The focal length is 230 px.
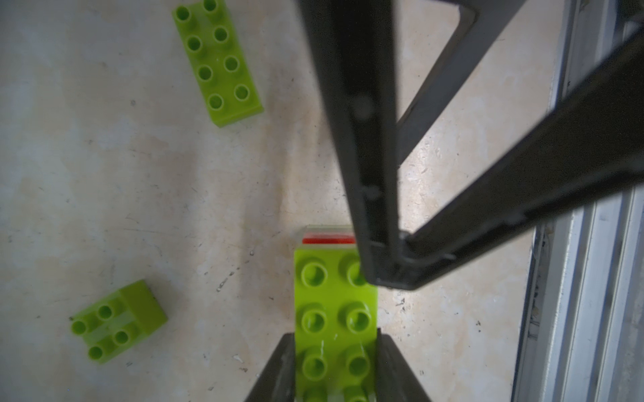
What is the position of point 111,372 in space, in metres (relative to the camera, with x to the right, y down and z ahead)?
(-0.140, 0.095, 0.143)

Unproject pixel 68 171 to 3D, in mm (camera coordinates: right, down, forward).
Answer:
(-157, -24, 135)

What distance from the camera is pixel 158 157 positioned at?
0.456 ft

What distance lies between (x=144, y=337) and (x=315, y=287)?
0.121 m

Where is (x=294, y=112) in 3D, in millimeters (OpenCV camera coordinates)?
(-22, -61, 144)

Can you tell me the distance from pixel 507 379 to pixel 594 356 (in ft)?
0.229

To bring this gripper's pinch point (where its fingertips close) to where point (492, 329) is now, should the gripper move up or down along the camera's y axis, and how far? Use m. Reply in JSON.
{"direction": "down", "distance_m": 0.030}

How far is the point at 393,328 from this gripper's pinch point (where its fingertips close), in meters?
0.082

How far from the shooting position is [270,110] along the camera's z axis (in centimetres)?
14.3

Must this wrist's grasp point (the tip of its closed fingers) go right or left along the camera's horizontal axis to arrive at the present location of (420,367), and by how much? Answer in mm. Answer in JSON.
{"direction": "right", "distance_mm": 65}

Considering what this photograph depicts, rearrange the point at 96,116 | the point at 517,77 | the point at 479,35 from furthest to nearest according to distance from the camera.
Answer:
the point at 517,77 → the point at 96,116 → the point at 479,35

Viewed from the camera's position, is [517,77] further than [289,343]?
Yes

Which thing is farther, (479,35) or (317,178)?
(317,178)

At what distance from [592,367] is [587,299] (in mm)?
50

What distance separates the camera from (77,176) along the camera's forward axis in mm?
136

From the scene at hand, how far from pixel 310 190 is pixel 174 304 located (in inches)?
4.37

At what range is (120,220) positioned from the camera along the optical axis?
139mm

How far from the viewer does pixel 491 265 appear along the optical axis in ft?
0.538

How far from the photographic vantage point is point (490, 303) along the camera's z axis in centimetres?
16.6

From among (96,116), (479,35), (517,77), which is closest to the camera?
(479,35)

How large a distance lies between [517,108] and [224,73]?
196 mm

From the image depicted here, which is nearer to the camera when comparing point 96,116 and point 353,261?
point 353,261

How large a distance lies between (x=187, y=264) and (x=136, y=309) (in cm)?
3.2

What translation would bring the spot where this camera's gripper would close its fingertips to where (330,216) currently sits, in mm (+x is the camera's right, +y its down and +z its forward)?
(1, -48, 55)

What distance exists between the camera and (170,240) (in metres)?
0.142

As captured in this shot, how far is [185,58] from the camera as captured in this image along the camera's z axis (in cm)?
13.7

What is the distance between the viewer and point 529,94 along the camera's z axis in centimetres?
16.0
